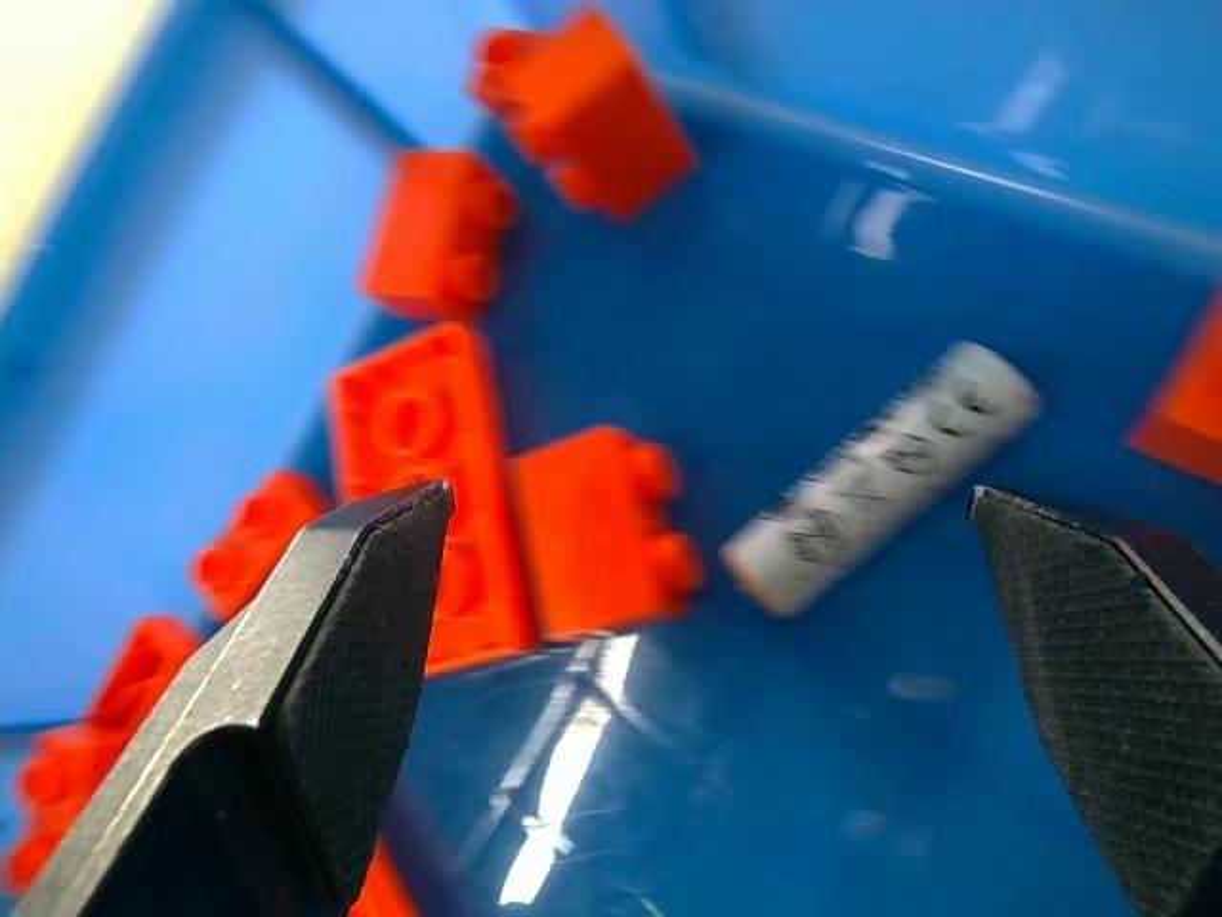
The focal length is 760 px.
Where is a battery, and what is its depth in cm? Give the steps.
Location: (883, 480)
Endpoints: (747, 595), (1013, 365)
Size in pixels = √((1013 − 747)² + (595 − 365)²) = 352 px
True size ≈ 5.0 cm
Depth = focal length × true size ÷ size in pixels = 760 × 5.0 ÷ 352 = 10.8 cm
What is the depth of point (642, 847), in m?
0.116
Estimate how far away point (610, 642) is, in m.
0.126
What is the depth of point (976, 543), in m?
0.104
